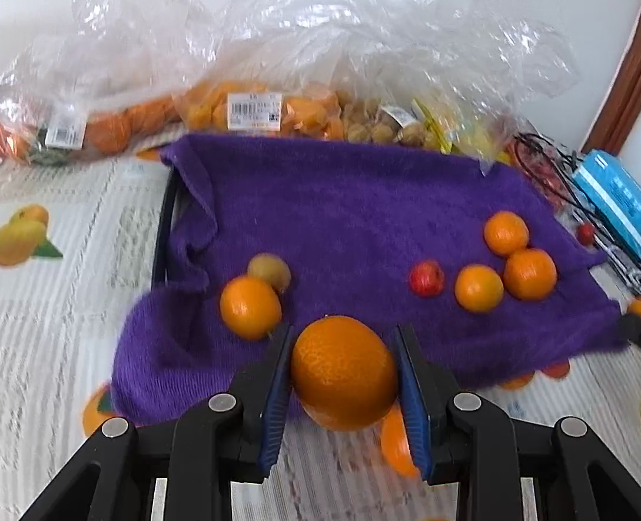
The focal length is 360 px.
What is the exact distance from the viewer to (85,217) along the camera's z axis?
0.23m

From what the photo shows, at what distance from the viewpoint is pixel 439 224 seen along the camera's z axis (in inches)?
12.01

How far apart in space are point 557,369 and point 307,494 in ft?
0.65

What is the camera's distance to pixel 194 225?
235 millimetres

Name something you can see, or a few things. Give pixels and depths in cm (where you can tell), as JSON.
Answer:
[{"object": "fuzzy purple towel", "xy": [361, 210], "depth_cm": 29.4}, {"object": "little red fruit", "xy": [427, 279], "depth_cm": 23.0}, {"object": "small brownish-green fruit", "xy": [270, 272], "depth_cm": 20.5}, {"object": "blue tissue pack", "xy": [623, 201], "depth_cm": 33.8}, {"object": "fruit-print white tablecloth", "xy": [8, 363]}, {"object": "medium orange", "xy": [251, 307], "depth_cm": 18.1}]

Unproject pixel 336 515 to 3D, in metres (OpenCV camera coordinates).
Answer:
(0.005, 0.123, 0.142)

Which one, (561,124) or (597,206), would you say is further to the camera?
(561,124)

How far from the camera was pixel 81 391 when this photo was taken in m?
0.15

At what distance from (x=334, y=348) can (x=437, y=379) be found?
0.098 feet

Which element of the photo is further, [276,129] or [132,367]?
[276,129]

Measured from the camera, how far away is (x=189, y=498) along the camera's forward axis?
0.166ft

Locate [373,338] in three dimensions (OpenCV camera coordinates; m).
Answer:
(0.015, 0.023, 0.105)

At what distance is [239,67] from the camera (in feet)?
0.91

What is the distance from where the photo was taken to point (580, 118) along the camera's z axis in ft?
1.74

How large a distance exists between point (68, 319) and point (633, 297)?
1.708ft

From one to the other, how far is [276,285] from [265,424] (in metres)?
0.13

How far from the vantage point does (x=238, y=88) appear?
31.6 cm

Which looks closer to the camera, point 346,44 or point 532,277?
point 532,277
